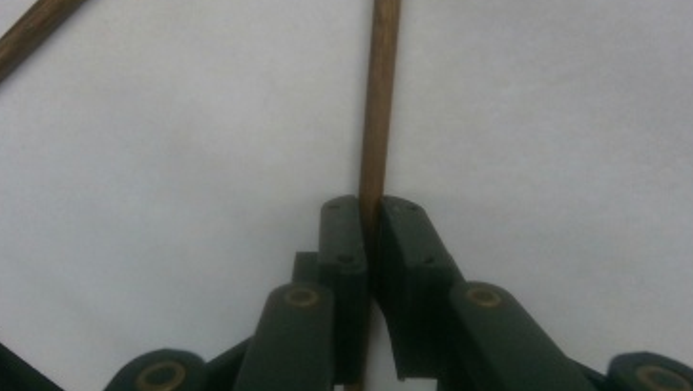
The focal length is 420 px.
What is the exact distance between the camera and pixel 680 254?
0.111 m

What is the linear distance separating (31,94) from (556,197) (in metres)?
0.143

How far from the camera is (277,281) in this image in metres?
0.113

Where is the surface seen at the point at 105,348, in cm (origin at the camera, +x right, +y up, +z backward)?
(-6.9, -4.4, -11.5)

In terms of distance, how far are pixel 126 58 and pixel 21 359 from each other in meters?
0.092

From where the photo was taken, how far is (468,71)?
108 millimetres

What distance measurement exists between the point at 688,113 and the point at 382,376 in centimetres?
10.3

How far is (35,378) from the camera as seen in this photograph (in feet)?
0.382

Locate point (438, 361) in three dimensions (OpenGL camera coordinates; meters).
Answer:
(0.016, -0.028, -0.071)

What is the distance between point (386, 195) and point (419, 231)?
0.090ft

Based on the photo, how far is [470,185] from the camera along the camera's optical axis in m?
0.110

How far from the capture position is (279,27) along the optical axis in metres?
0.108

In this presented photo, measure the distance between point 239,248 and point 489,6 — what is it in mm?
91

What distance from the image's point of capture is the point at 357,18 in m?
0.107

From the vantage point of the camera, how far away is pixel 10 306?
0.374 feet

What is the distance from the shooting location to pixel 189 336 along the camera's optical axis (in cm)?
11.4

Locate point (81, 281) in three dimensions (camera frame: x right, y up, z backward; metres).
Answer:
(-0.075, -0.024, -0.113)

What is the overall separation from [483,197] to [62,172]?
0.115m
